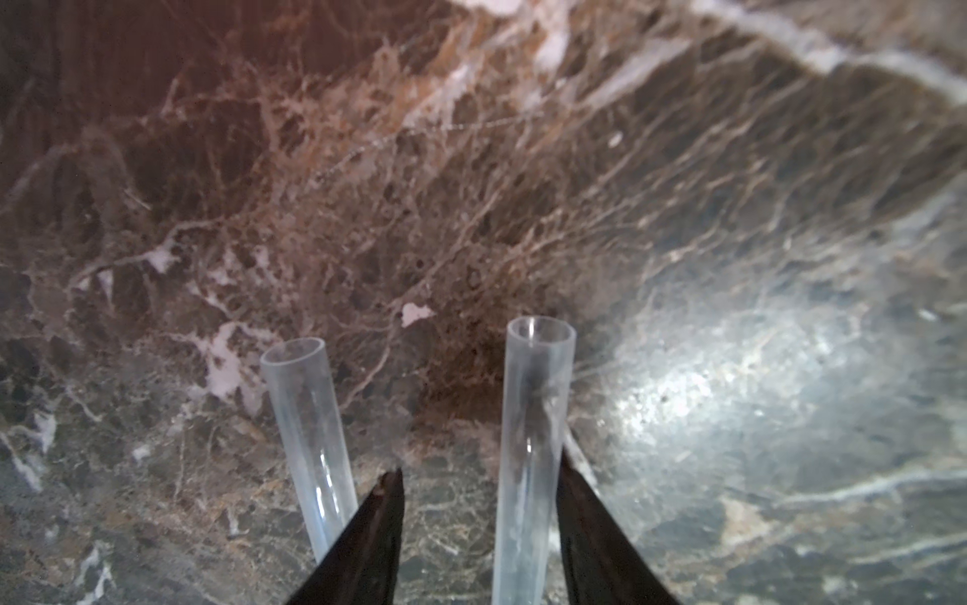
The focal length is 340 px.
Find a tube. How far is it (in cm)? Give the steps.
Pixel: (539, 358)
Endpoints: (501, 459), (559, 464)
Size in the image = sqrt((559 - 501)^2 + (464 - 459)^2) = 58 px
True size: about 1.6 cm
Depth = focal length * true size / size in the image = 340 * 1.6 / 58 = 9.4 cm
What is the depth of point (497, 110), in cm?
7.3
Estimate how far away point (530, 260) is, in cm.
8.1
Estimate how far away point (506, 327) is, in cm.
8.6
